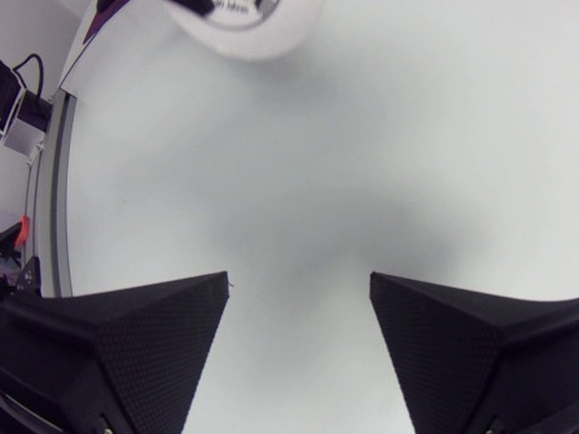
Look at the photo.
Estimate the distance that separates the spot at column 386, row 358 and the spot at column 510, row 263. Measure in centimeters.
approx 7.9 cm
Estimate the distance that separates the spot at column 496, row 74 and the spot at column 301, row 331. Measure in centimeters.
approx 19.5 cm
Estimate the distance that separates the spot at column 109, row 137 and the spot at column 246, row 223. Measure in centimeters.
approx 21.3 cm
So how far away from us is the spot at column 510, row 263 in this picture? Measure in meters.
That's 0.116 m.
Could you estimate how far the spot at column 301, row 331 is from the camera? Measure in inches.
5.9 in, roughly.
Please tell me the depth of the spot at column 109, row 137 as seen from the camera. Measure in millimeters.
Estimated at 270 mm.
